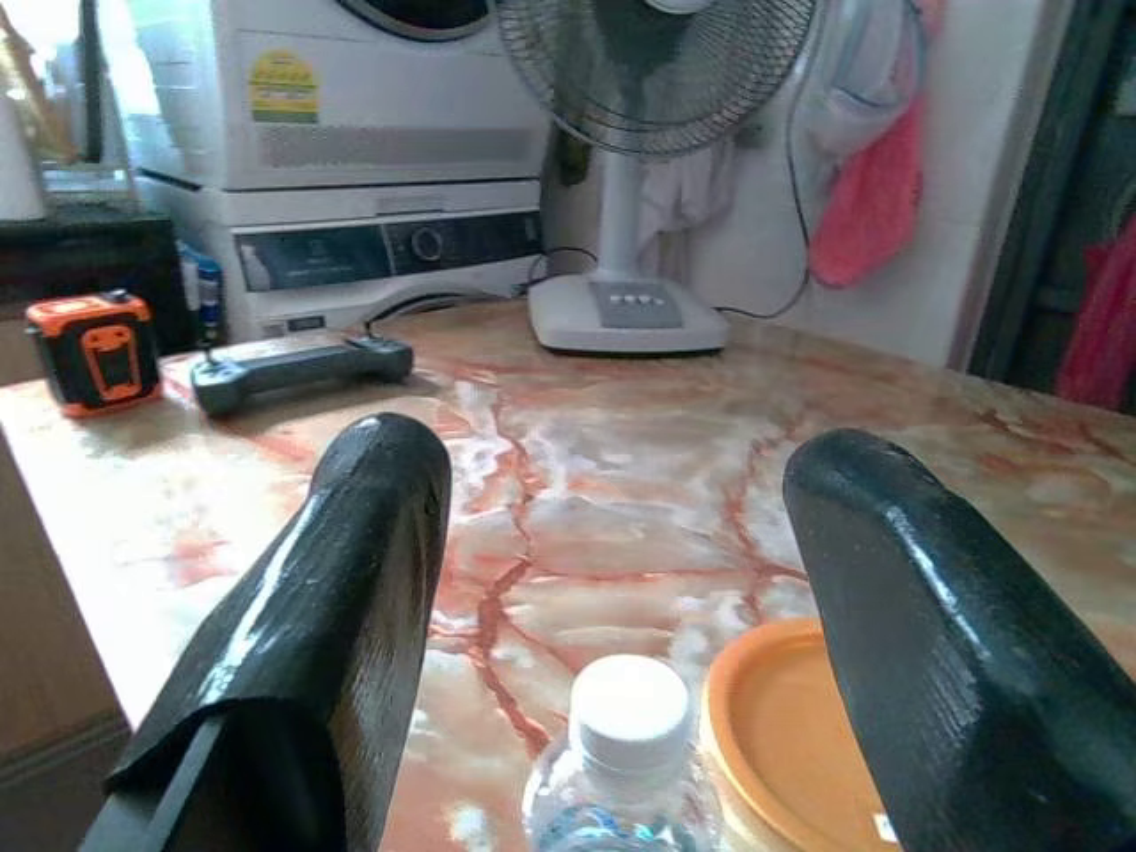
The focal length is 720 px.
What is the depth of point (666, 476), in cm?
57.9
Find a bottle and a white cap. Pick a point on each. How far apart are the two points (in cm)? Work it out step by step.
Bottle: pixel (622, 785), depth ≈ 17.8 cm
White cap: pixel (629, 717), depth ≈ 17.7 cm
Gap across the image ≈ 1.7 cm
Depth gap = 17.8 − 17.7 = 0.1 cm
Straight-line distance = √(gap across the image² + depth gap²) = √(1.7² + 0.1²) = 1.7 cm
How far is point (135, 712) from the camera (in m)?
0.34
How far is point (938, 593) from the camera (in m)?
0.07
